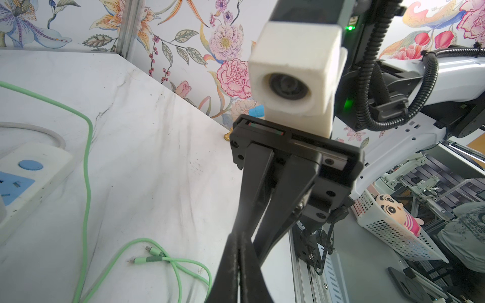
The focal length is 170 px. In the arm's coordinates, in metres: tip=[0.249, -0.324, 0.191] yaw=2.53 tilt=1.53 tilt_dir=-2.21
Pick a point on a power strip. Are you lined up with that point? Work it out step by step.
Power strip: at (38, 165)
Spot straight below the gripper: below the image
Error right in the image ≈ -0.196 m
Error up in the image ≈ 0.112 m
Image right, in the arm's axes = (cos(yaw), sin(yaw)) = (cos(2.53), sin(2.53)) = (-0.819, 0.574)
Image up, in the arm's axes = (-sin(yaw), cos(yaw)) = (-0.574, -0.819)
Move = error right × image right + error up × image up = -0.196 × (-0.819, 0.574) + 0.112 × (-0.574, -0.819) = (0.096, -0.204) m
Goal = tip + move = (0.249, -0.324) + (0.096, -0.204) = (0.345, -0.528) m
Distance to move = √(0.096² + (-0.204)²) = 0.225 m
Lined up (within 0.02 m)? 0.225 ≥ 0.02, so no
